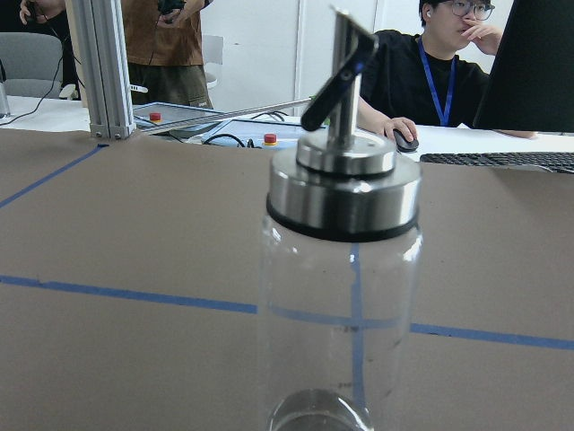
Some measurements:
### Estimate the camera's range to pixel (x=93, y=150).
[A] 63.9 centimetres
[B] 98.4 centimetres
[A]

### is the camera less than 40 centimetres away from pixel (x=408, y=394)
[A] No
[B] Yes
[B]

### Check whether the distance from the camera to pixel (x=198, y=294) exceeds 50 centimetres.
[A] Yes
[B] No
[B]

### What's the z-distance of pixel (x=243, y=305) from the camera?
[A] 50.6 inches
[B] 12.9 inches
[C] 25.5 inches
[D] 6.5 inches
[B]

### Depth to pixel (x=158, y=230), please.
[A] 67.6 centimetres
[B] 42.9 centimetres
[B]

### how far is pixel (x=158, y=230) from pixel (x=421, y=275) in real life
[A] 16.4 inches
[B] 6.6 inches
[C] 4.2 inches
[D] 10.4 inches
[D]

